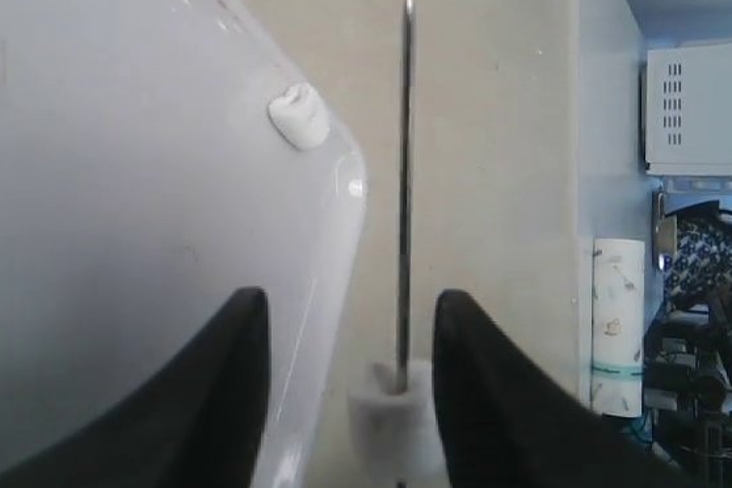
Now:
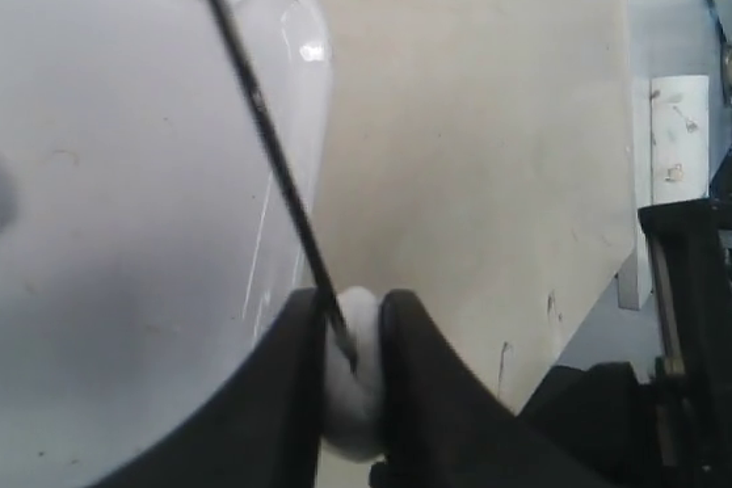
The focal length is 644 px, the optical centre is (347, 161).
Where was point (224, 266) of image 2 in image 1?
[278, 354]
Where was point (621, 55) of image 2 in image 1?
[570, 215]
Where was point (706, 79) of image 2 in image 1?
[642, 244]
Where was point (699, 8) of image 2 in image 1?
[635, 181]
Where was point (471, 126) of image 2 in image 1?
[454, 262]
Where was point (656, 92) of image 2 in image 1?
[599, 251]
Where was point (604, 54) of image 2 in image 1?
[557, 212]
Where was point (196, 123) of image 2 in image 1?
[274, 235]
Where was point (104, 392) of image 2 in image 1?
hidden
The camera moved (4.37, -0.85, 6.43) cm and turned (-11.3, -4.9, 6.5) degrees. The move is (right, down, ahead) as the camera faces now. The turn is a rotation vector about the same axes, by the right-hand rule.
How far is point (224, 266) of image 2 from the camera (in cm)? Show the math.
Same point in image 1: (278, 354)
Lens distortion: small
With the camera's turn undone = (278, 354) rotated by (11.3, 4.9, -6.5) degrees = (349, 225)
Shift in x = 349 - 224 = 125 px
Pixels from centre = 349 - 347 = 2 px
Depth = (focal length · move right - pixels from centre · move ahead) / shift = (644 · 4.37 - 2 · 6.43) / 125 = (2814.28 - 12.86) / 125 = 2801.42 / 125 = 22.4 cm
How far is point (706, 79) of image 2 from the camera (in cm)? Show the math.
Same point in image 1: (642, 244)
Lens distortion: small
With the camera's turn undone = (642, 244) rotated by (11.3, 4.9, -6.5) degrees = (712, 79)
Shift in x = 712 - 706 = 6 px, too small to triangulate
Depth ≈ 80.9 cm
